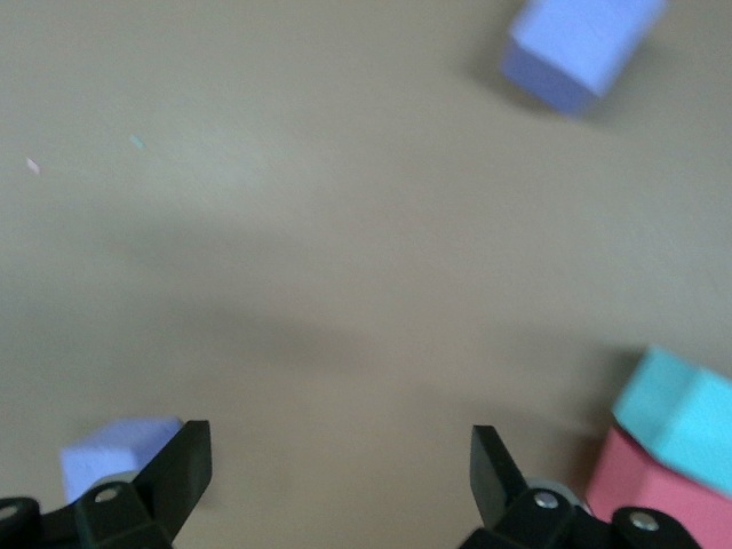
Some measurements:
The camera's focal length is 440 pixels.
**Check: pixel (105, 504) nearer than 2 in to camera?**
no

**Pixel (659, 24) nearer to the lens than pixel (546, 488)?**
no

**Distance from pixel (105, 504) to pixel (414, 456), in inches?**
Roughly 11.0 in.

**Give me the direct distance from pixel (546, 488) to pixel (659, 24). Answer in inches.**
Approximately 13.2 in.

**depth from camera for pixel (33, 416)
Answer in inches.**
That's 15.6 in.

